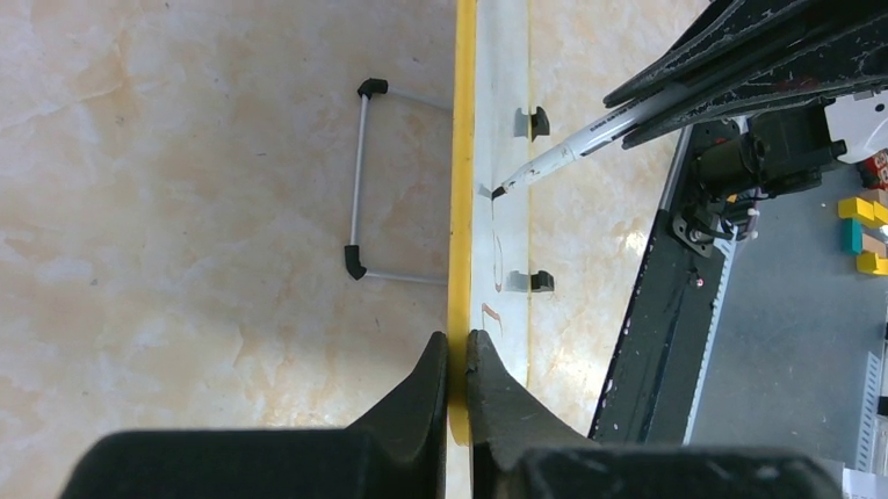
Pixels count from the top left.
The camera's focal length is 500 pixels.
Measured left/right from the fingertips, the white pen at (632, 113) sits 2.5 inches to the right.
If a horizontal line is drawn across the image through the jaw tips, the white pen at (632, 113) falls above it.
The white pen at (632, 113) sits 7.2 inches from the camera.
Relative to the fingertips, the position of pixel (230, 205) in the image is higher.
